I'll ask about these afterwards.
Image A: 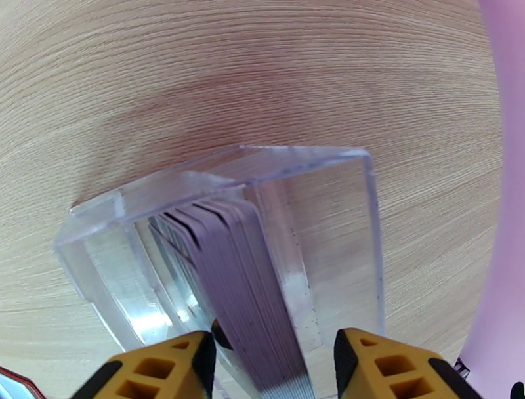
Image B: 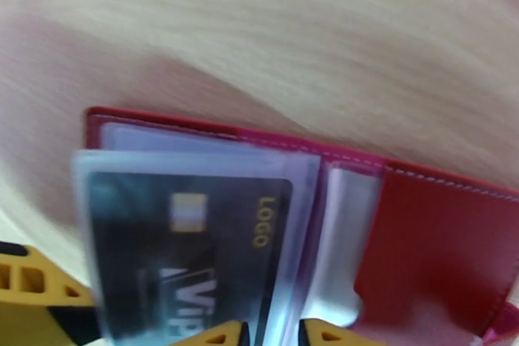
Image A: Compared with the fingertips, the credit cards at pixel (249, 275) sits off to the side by 8 mm to the left.
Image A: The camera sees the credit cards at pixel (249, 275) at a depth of 65 mm.
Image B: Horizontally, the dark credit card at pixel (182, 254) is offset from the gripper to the left.
